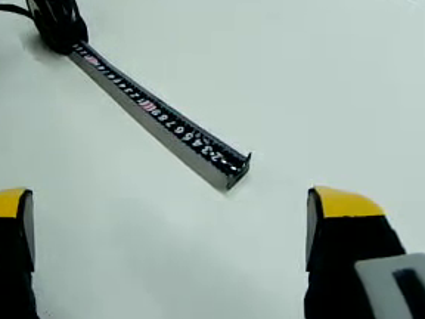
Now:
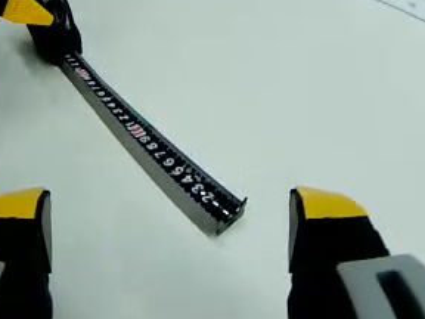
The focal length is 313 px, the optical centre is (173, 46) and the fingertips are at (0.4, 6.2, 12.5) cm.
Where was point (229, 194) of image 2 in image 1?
[236, 153]
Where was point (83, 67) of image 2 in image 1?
[91, 54]
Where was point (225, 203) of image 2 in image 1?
[233, 160]
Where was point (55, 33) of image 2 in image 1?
[62, 25]
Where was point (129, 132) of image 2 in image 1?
[141, 108]
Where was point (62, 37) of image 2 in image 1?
[69, 28]
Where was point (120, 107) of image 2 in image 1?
[130, 86]
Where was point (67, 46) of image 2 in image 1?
[74, 36]
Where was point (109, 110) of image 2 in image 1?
[121, 90]
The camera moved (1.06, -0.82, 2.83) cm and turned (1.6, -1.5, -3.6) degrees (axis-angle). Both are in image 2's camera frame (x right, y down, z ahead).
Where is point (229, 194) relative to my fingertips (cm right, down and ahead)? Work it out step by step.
Same point in image 1: (236, 153)
Lens distortion: too large to triangulate
Depth: about 18.3 cm
Right of the camera: about 3.6 cm
Down from the camera: about 9.5 cm
From the fingertips = (right, down, depth) - fingertips = (3.6, 9.5, 18.3) - (0.4, 6.2, 12.5) = (3.2, 3.3, 5.8) cm
If I closed now, would that point be between the fingertips? no
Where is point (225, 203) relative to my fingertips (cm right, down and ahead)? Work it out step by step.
Same point in image 1: (233, 160)
Lens distortion: too large to triangulate
Depth: about 17.8 cm
Right of the camera: about 3.3 cm
Down from the camera: about 9.8 cm
From the fingertips = (right, down, depth) - fingertips = (3.3, 9.8, 17.8) - (0.4, 6.2, 12.5) = (2.9, 3.6, 5.3) cm
If I closed now, would that point be between the fingertips? no
